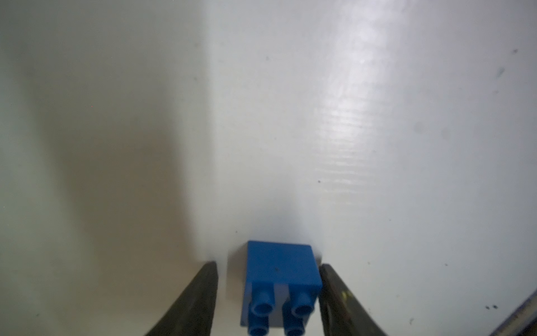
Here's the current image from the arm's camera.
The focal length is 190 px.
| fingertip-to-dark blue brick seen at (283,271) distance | 0.02 m |
